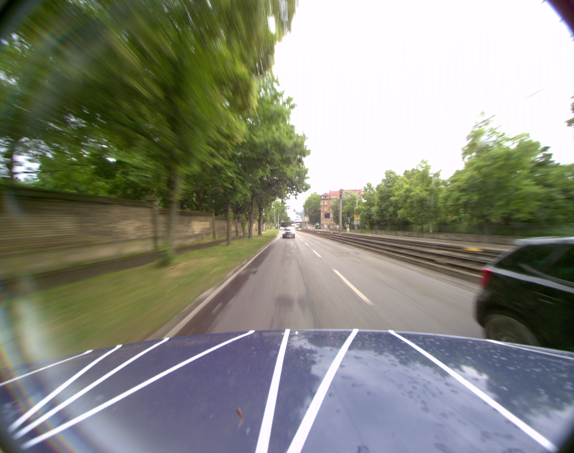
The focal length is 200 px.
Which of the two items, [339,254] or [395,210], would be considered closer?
[339,254]

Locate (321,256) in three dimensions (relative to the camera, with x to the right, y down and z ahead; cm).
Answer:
(179, 150, 1087)

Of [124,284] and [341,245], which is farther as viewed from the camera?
[341,245]

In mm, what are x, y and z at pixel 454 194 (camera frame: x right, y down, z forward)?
(17148, -3539, 20810)

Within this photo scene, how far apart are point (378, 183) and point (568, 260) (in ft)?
142

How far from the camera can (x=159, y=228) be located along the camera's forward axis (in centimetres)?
1122

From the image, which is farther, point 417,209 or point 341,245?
point 417,209

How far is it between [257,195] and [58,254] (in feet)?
53.5

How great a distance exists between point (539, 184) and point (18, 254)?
3731cm

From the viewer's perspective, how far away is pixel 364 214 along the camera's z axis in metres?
49.3

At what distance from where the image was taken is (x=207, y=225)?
18484 millimetres

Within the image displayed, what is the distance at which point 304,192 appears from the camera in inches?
892

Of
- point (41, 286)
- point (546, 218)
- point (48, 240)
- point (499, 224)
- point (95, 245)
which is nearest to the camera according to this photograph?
point (41, 286)

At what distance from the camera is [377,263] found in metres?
8.83

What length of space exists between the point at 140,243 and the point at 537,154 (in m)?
33.4

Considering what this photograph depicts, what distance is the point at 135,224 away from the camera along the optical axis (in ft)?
31.9

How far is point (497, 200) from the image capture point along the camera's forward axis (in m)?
19.3

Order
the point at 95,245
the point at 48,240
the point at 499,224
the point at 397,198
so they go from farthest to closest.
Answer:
the point at 397,198, the point at 499,224, the point at 95,245, the point at 48,240

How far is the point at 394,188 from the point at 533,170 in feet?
60.9

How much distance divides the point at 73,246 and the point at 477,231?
39.0m

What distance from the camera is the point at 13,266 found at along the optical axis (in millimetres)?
5384

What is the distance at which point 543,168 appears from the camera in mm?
19667

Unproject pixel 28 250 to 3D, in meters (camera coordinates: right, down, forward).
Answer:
(-7.46, 0.61, 5.79)
